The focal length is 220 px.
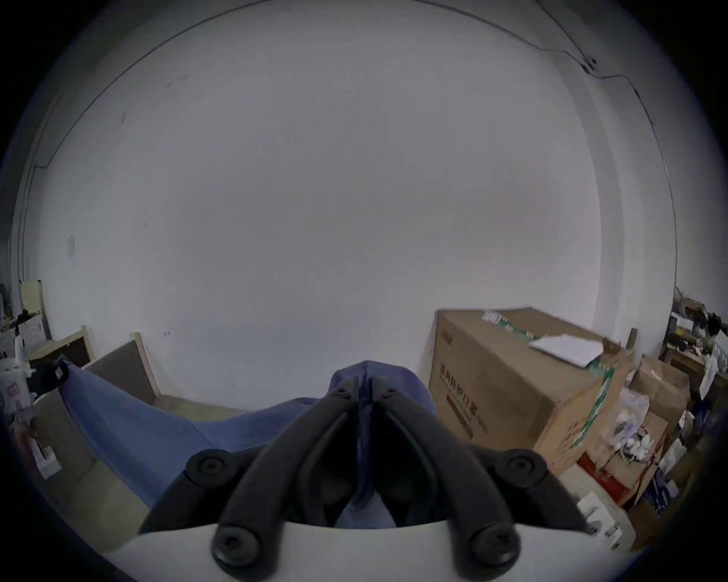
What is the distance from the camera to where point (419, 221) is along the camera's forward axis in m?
0.784

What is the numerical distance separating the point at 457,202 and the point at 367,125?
1.573 feet

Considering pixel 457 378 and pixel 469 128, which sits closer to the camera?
pixel 457 378

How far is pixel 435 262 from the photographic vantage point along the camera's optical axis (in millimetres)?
823

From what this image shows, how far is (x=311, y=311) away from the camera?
2.658 feet

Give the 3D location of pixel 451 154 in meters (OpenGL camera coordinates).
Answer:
(0.367, 0.574, -0.737)

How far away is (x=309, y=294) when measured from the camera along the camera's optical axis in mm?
797

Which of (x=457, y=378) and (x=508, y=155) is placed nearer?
(x=457, y=378)

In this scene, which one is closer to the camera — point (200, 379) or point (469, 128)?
point (469, 128)

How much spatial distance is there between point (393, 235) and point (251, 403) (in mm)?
996

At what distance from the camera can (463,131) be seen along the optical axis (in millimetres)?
716

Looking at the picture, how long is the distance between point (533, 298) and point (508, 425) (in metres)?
0.857

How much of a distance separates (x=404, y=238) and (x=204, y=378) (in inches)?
44.03

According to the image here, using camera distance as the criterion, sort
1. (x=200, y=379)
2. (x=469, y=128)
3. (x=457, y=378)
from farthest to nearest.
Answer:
(x=200, y=379) → (x=469, y=128) → (x=457, y=378)

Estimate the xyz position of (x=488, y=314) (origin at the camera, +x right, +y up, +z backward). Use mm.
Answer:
(502, -94, -775)

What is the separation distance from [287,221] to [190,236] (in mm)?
445

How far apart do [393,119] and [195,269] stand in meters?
1.029

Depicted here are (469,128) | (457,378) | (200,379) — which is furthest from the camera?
(200,379)

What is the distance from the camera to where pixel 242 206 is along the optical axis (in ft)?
2.312

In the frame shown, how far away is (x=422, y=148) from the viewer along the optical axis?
2.381ft

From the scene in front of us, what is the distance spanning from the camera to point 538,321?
668mm

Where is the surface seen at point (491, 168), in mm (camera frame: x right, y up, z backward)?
(574, 555, -759)

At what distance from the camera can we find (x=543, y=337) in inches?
20.01
